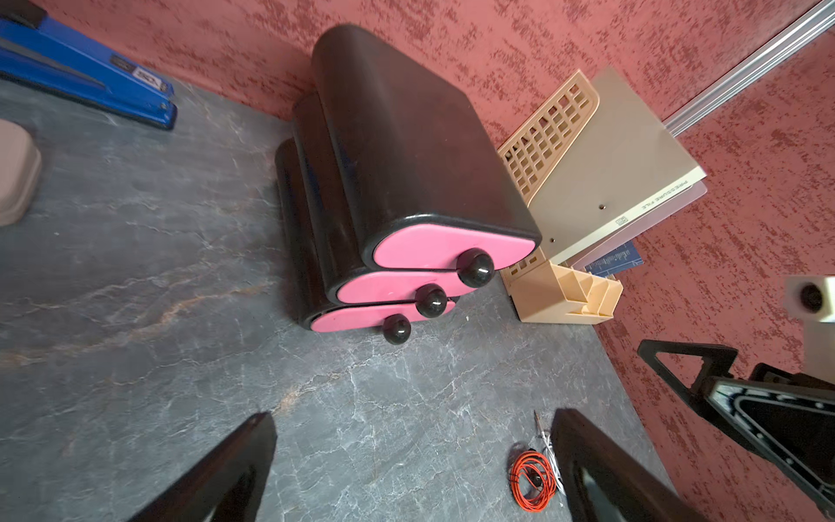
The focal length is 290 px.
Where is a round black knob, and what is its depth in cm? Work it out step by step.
Position in the image: (474, 265)
Edges: (466, 250), (483, 285)
Size in the image = sqrt((483 - 466)^2 + (285 - 250)^2) = 39 px
Real size ≈ 2.9 cm
Depth = focal length * real size / size in the image = 290 * 2.9 / 39 = 21.6 cm
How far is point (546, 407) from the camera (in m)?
0.456
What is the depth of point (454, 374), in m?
0.377
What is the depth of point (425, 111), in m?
0.256
